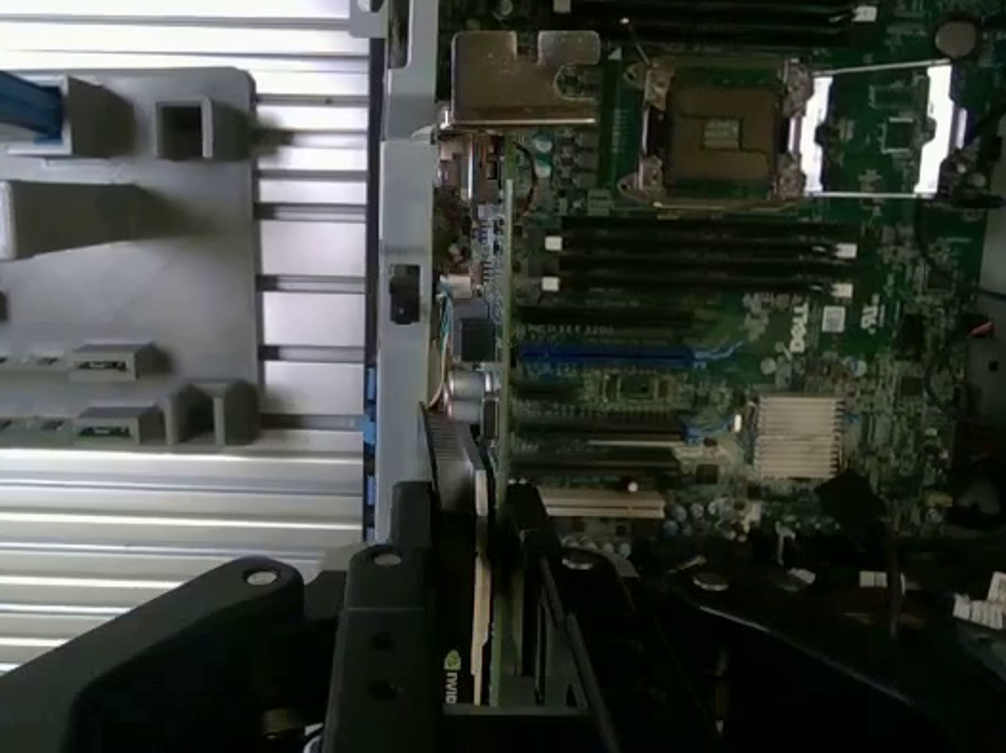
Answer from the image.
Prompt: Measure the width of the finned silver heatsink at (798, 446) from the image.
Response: 4.5 centimeters

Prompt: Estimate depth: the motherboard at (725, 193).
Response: It's about 38.4 centimeters away.

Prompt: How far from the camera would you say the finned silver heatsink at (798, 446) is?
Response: Estimated at 39.6 centimeters.

